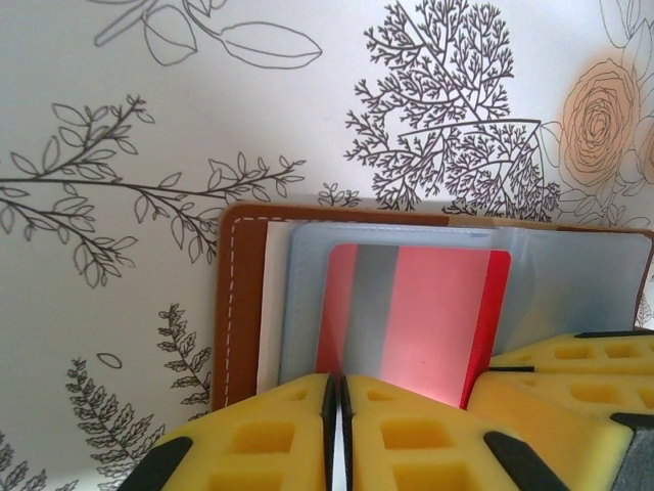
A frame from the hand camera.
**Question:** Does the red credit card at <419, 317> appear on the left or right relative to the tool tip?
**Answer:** Right.

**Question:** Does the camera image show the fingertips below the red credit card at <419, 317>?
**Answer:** Yes.

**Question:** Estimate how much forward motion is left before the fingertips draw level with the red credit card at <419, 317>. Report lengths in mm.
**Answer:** About 14 millimeters.

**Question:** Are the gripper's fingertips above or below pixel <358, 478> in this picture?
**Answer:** Above.

